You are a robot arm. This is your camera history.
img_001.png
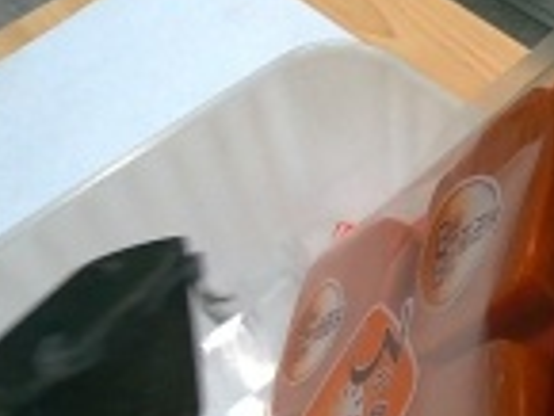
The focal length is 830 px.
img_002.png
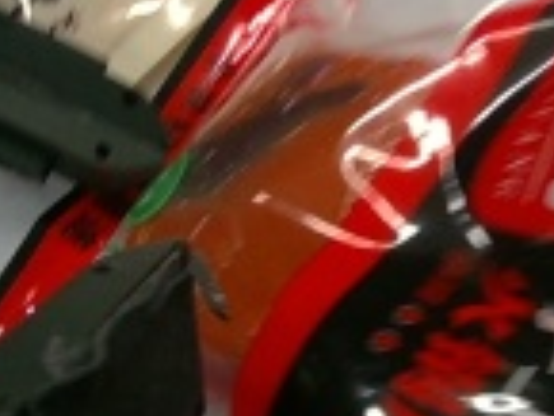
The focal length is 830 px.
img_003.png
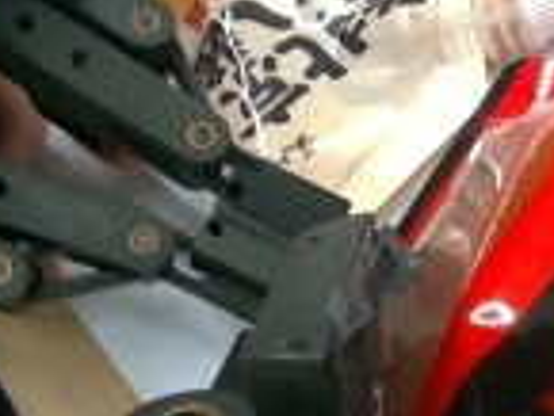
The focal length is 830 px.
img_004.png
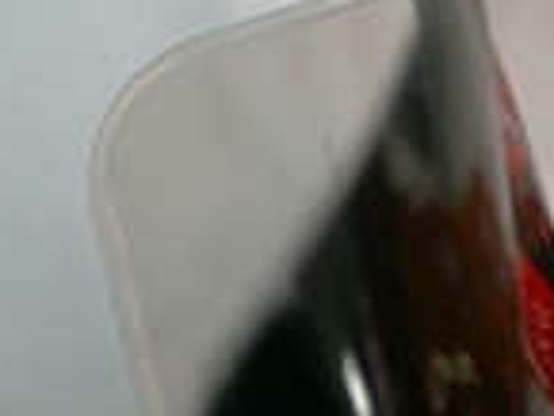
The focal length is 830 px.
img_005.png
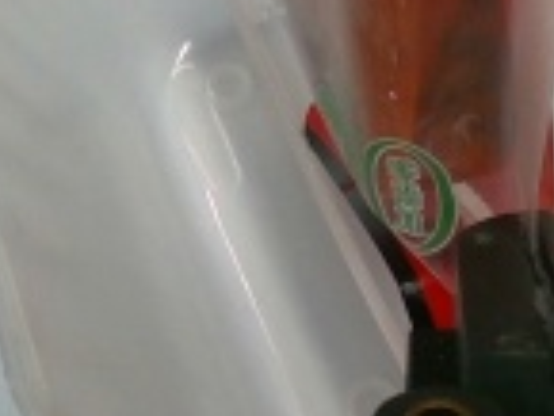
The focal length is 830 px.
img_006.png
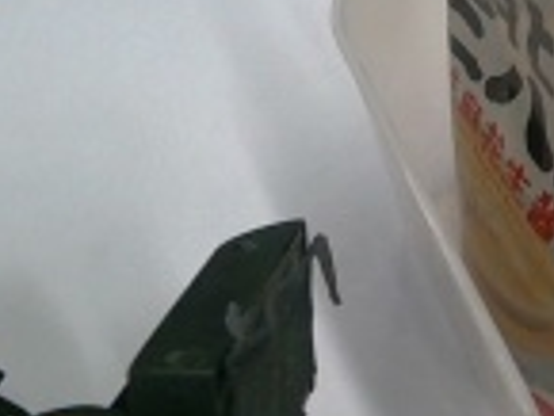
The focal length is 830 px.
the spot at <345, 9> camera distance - 19.3 cm
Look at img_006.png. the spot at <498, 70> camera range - 15.1 cm
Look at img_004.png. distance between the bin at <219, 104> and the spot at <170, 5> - 11.6 cm
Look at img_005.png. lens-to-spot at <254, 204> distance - 20.0 cm
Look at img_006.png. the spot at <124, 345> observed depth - 26.1 cm
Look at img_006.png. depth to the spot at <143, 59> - 32.3 cm
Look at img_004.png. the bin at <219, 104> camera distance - 16.1 cm
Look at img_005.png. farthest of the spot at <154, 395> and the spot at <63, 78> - The spot at <63, 78>
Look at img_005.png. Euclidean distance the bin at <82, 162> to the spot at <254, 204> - 4.5 cm
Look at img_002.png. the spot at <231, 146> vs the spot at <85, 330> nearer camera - The spot at <85, 330>
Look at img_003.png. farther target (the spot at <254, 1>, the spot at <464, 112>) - The spot at <254, 1>
